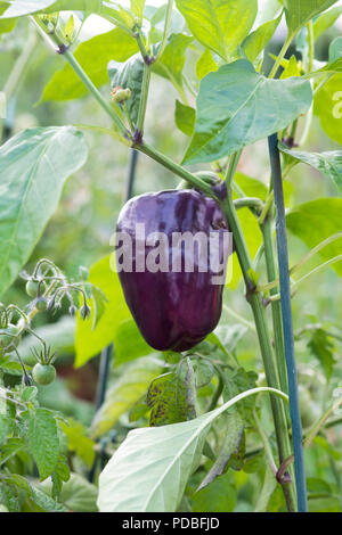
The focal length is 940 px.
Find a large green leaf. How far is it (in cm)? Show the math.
Pixel: (156, 464)
Edge pixels: (100, 510), (261, 388)
Span in pixels = sqrt((261 - 100)**2 + (510 - 388)**2) = 202 px
True span ~ 11.6 cm
Depth = focal length * true span / span in pixels = 940 * 11.6 / 202 = 54.0 cm
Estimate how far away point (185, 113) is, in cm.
68.7
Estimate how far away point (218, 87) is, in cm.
52.6
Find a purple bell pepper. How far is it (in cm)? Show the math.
Pixel: (168, 286)
Edge pixels: (168, 190), (177, 351)
Span in pixels = sqrt((177 - 168)**2 + (351 - 190)**2) = 161 px
True span ~ 10.2 cm
Depth = focal length * true span / span in pixels = 940 * 10.2 / 161 = 59.6 cm
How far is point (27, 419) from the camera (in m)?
0.573
